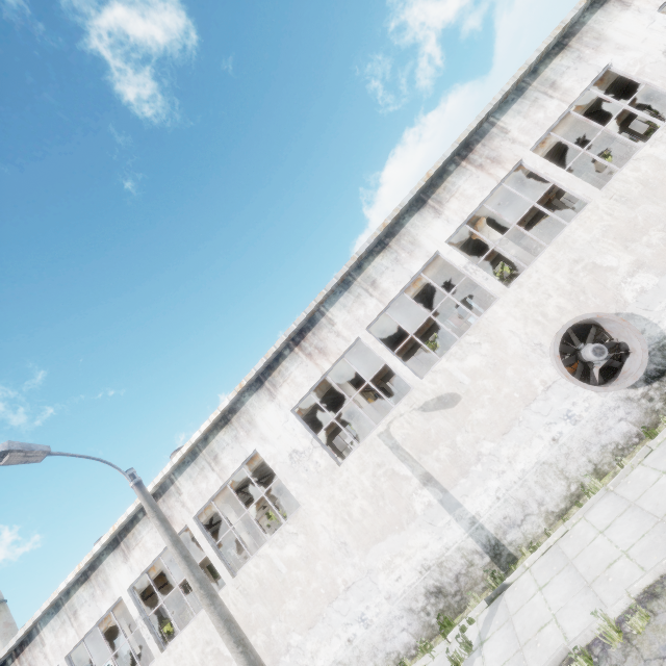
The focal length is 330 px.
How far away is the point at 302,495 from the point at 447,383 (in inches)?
251

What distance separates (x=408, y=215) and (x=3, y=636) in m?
65.3

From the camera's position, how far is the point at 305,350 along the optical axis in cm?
1251

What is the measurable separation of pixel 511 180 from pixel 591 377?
8873 millimetres

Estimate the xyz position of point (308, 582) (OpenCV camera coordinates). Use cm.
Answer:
(-82, 840, 1123)

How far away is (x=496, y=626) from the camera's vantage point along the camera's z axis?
8.24m

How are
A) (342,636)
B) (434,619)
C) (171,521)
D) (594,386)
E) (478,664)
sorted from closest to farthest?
(478,664) < (594,386) < (434,619) < (342,636) < (171,521)

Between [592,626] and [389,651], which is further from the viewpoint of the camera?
[389,651]

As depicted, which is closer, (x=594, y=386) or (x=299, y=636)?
(x=594, y=386)

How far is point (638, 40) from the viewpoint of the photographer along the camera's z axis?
35.5ft

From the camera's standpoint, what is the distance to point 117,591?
13.3m

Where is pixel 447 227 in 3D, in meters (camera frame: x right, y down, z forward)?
(4.03, -3.70, 11.67)

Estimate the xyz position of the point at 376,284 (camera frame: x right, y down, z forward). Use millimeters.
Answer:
(1569, -1759, 12102)

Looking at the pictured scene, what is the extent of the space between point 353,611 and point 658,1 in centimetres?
2207

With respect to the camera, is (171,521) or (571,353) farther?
(171,521)

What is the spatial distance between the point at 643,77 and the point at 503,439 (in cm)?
1243

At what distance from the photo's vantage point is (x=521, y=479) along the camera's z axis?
9930 millimetres

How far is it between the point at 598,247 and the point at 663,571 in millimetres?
8470

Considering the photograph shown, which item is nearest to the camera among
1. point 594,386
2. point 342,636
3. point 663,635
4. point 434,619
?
point 663,635

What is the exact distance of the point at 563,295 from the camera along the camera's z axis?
1034 centimetres

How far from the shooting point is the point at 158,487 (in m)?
13.4

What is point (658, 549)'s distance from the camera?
6.36m

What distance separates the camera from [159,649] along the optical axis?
12.4 meters
